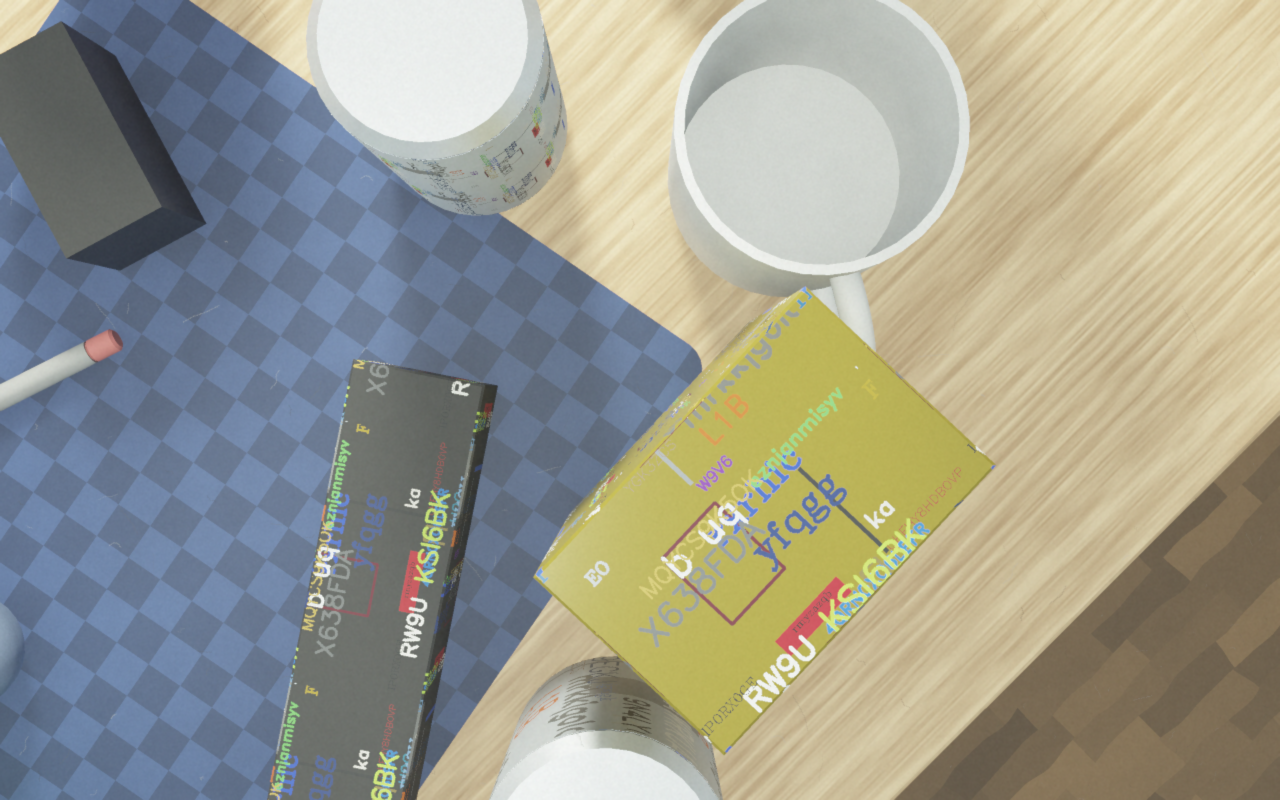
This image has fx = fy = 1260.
How much farther than the can at 445,94 is the spot at 1107,647 from the camera?
A. 2371 millimetres
B. 885 millimetres
C. 1448 millimetres
D. 3880 millimetres
=> B
is the box at 759,516 nearer to camera compared to the mug at 815,145
A. Yes
B. No
=> A
Seen from the camera, which is farther off, the spot at 622,752 or the block at 90,151?
A. the block at 90,151
B. the spot at 622,752
=> A
How much distance separates the camera from the spot at 948,558?
A. 668 millimetres
B. 471 millimetres
=> B
The spot at 283,345 is how far from the camera?
A. 470 millimetres
B. 226 millimetres
=> A
How far away from the viewer does the spot at 85,102 sit?
A. 425 millimetres
B. 235 millimetres
=> A
What is the true 3D distance from the can at 445,94 to the box at 759,516?
A. 145 millimetres
B. 82 millimetres
=> A
